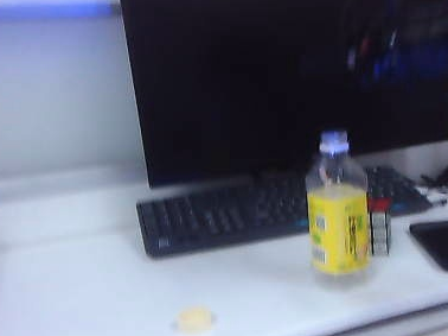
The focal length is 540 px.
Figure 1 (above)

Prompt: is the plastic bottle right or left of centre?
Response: right

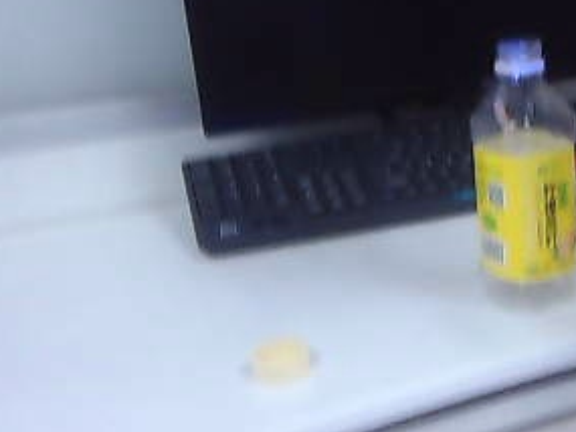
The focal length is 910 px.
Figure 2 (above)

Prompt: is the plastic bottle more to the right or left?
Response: right

